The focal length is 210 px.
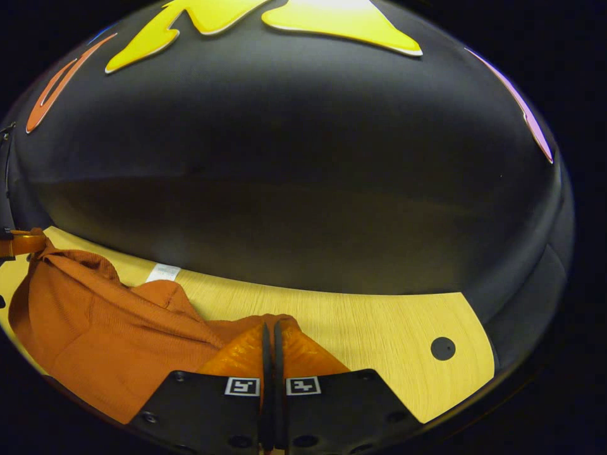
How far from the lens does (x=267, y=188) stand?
0.173m

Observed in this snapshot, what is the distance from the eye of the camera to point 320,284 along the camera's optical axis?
276 millimetres

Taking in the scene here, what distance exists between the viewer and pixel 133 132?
0.121 meters

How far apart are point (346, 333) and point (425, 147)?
0.256 metres

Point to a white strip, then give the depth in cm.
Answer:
(163,272), 25.6 cm

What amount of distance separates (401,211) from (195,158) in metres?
0.206

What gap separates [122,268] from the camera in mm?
235

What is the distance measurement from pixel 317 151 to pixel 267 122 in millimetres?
48

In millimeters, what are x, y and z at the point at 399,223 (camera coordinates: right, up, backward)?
(105, 6, -203)

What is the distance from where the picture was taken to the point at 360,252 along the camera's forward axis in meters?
0.231

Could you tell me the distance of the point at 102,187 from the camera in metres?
0.153

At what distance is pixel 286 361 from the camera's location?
8.2 cm

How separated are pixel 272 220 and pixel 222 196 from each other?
55 mm

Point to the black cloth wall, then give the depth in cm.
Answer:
(277, 177), 16.6 cm

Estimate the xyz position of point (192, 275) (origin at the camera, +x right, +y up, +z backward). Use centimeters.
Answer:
(-16.8, -8.5, -26.9)

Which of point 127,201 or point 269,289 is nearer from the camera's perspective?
point 127,201

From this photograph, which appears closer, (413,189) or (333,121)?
(333,121)

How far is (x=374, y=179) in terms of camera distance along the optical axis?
169 millimetres

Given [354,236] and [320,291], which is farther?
[320,291]
